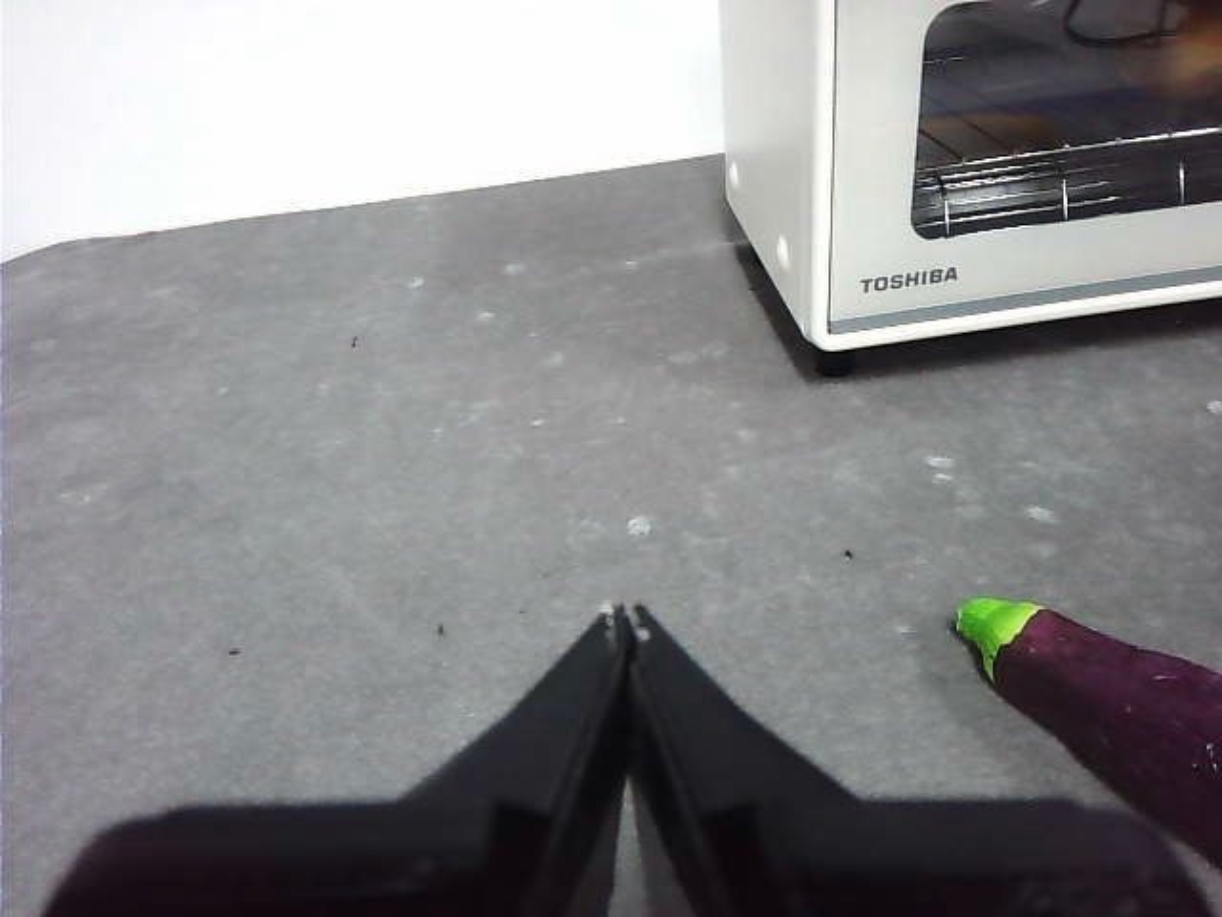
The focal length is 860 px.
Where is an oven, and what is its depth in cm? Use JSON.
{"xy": [898, 170], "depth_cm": 34.2}
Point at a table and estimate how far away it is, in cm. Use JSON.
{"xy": [384, 476], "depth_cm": 38.7}
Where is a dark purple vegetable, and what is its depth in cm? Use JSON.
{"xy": [1127, 709], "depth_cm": 21.6}
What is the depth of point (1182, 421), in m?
0.355
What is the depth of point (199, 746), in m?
0.273
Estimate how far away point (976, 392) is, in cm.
38.9
